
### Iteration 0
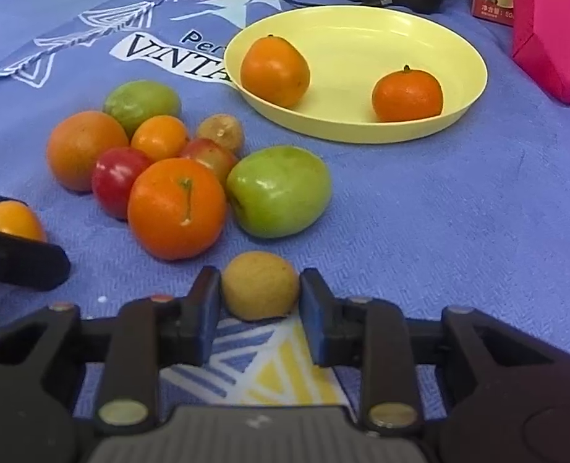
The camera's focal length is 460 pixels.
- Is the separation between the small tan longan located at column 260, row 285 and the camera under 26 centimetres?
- yes
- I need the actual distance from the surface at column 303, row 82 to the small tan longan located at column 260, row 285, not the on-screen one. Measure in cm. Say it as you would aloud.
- sixteen centimetres
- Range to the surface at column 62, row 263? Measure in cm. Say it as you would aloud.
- sixteen centimetres
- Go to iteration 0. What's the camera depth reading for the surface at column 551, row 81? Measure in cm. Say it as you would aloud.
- twenty-eight centimetres
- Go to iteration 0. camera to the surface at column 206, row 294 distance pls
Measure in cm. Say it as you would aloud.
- twelve centimetres

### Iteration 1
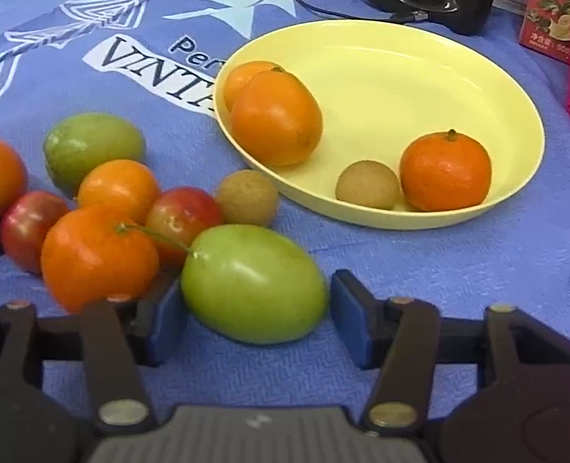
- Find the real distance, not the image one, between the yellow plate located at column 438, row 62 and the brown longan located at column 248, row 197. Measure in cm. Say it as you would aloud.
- nineteen centimetres
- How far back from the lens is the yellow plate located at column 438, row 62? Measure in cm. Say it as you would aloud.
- twenty-nine centimetres
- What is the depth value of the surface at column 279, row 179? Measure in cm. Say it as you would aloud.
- nineteen centimetres
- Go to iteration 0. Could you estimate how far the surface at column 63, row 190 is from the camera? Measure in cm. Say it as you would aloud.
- twenty-two centimetres
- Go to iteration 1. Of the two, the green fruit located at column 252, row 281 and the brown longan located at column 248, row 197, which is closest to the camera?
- the green fruit
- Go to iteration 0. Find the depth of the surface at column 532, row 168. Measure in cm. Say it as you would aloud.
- twenty-four centimetres
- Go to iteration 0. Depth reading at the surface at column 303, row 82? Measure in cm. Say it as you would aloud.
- twenty-six centimetres
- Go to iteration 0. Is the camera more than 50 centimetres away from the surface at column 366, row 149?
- no
